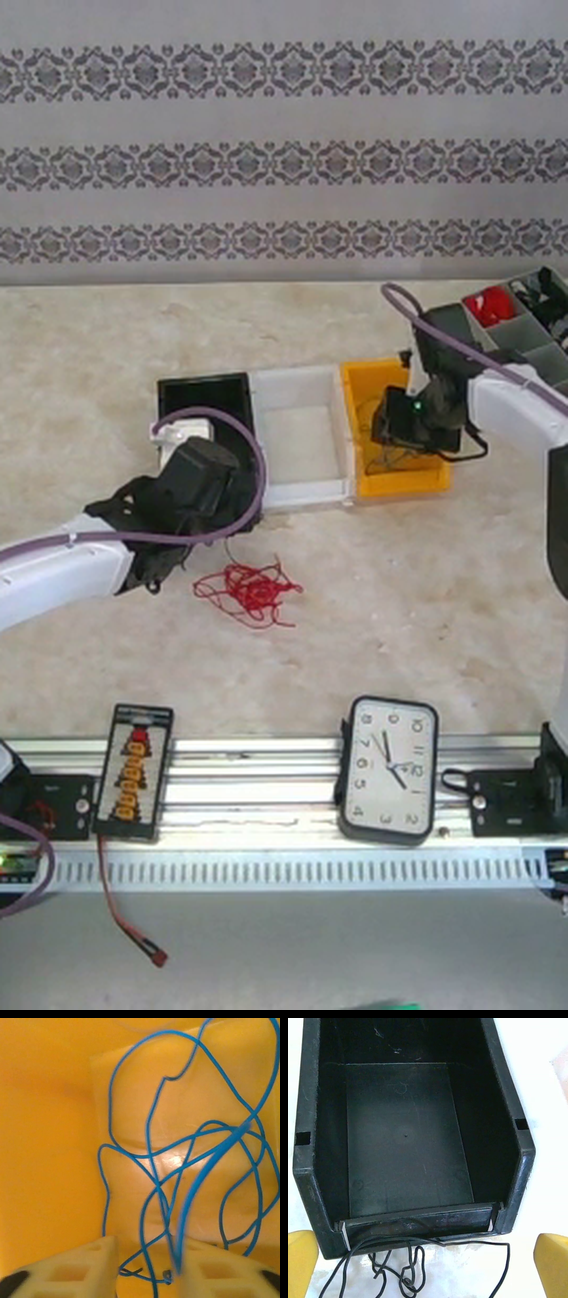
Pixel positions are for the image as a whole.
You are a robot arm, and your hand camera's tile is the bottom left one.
Ranking the spot at pixel column 91, row 1252 and the spot at pixel column 151, row 1088 by distance from the camera, which comes out farther?

The spot at pixel column 151, row 1088

Checking: how far is the spot at pixel column 151, row 1088 from the spot at pixel column 58, row 1028? A rough figure will do. Don't use digits.

Five centimetres

Determine whether the spot at pixel column 58, row 1028 is positioned farther from the camera than the spot at pixel column 81, row 1095. Answer yes or no.

No

I want to know how far the spot at pixel column 77, row 1121 is from the spot at pixel column 91, row 1252. A rough figure will do. Don't use digits.

Seven centimetres

Tell me the distance between the spot at pixel column 109, row 1077 and the spot at pixel column 153, row 1237. A rough figure will do. Don't use digits.

Ten centimetres

Give me the depth of the spot at pixel column 77, row 1121. A rough figure will do. Don't use digits.

Twelve centimetres

Is the spot at pixel column 153, row 1237 out past 20 centimetres from the camera? Answer yes or no.

No

